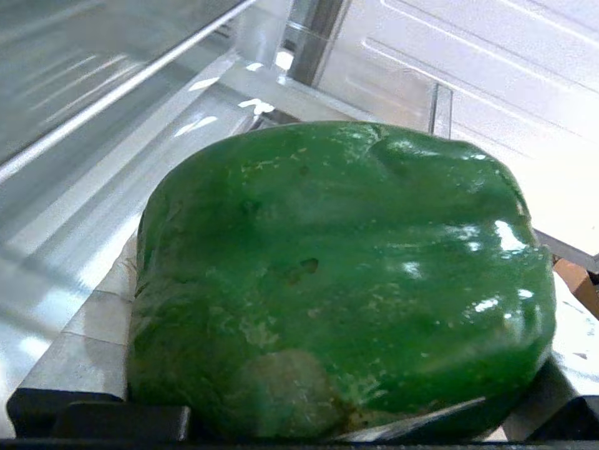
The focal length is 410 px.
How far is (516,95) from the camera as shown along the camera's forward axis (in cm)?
47.4

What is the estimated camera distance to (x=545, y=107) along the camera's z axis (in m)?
0.472

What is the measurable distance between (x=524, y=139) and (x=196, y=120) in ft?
1.312

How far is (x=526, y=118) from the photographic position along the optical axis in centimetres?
48.6

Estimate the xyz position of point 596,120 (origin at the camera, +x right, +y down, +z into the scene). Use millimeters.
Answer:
(332, -116, 463)

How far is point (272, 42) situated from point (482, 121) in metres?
0.282

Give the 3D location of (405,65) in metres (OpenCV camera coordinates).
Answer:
(0.127, -0.191, 0.492)

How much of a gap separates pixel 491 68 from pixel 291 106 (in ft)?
0.793

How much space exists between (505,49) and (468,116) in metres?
0.084

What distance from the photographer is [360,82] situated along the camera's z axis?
52.1 centimetres

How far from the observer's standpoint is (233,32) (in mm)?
527

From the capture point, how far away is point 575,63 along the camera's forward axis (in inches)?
17.17

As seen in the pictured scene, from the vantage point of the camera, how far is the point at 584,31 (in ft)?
1.366

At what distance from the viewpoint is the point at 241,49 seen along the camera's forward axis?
1.754 ft

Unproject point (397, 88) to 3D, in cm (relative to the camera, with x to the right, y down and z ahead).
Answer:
(12.1, -17.1, 51.3)

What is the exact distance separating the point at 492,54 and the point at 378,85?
0.131 metres

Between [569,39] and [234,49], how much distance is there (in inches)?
15.09

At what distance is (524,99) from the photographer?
0.474m
